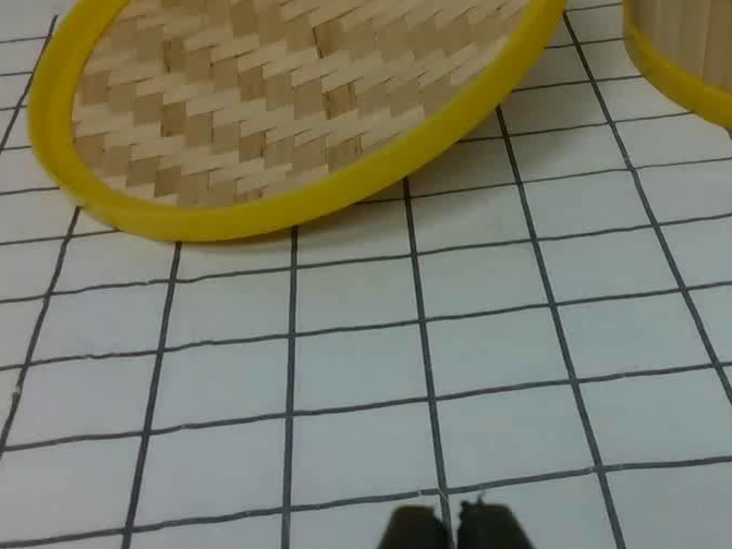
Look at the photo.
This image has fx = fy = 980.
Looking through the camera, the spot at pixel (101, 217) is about 16.2 in away.
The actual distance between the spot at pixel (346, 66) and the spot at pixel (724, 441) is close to 9.4 in.
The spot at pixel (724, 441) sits 11.6 in from the camera.
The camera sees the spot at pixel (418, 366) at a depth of 13.2 in.
